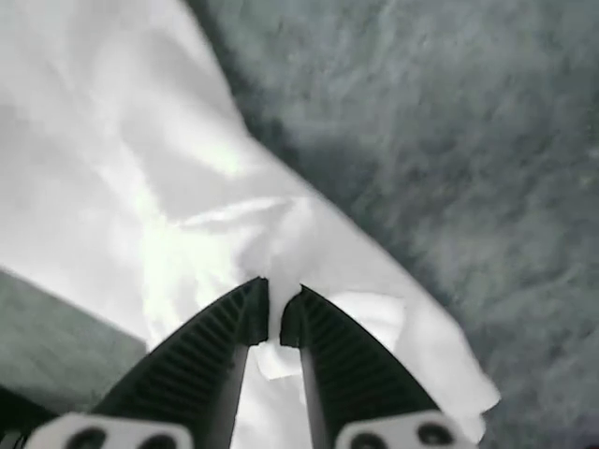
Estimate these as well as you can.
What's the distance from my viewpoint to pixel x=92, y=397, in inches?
~9.4 in.
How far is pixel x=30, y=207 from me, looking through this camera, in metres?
~0.155 m.
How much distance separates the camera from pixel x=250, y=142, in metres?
~0.129 m.
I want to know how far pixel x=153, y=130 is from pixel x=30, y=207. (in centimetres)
~6.6 cm.
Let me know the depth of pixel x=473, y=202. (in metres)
~0.138 m.
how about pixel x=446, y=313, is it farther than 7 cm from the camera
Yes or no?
Yes.
